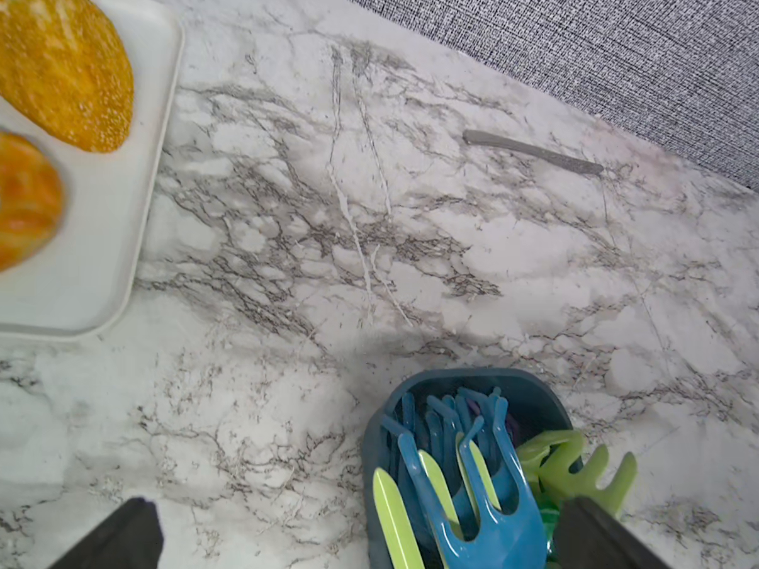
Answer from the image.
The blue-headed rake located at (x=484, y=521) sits 226 millimetres from the camera.
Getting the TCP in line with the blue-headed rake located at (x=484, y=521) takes 72 millimetres right and 123 millimetres down.
